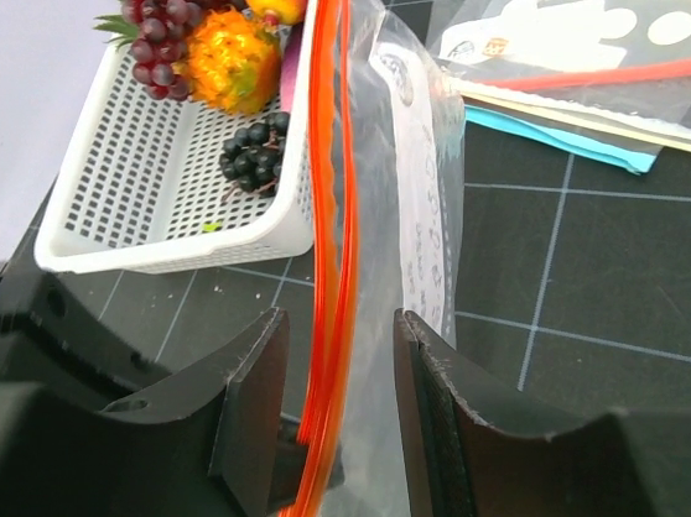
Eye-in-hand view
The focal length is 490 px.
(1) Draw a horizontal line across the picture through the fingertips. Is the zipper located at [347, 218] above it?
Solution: yes
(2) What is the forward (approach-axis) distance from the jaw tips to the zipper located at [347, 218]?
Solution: 3.9 cm
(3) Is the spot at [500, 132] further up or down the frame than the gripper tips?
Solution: up
